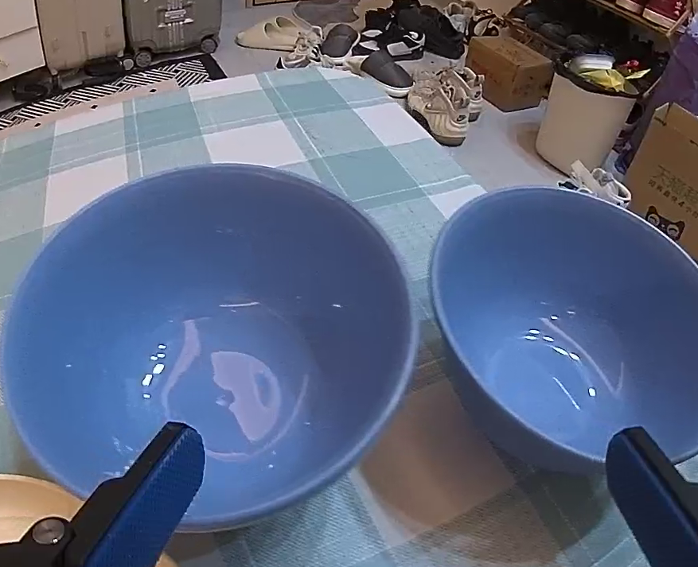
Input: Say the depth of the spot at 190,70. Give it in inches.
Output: 69.9 in.
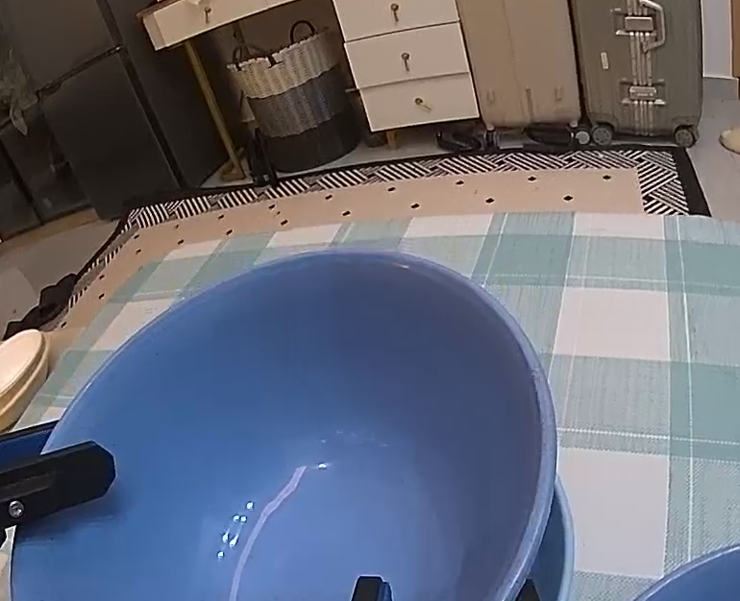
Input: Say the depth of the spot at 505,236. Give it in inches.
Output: 21.6 in.
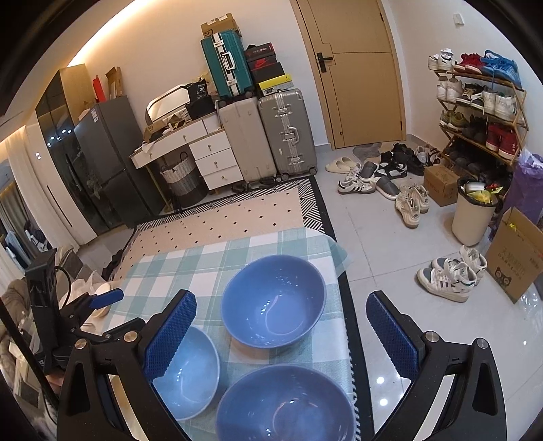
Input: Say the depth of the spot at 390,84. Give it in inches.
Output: 73.3 in.
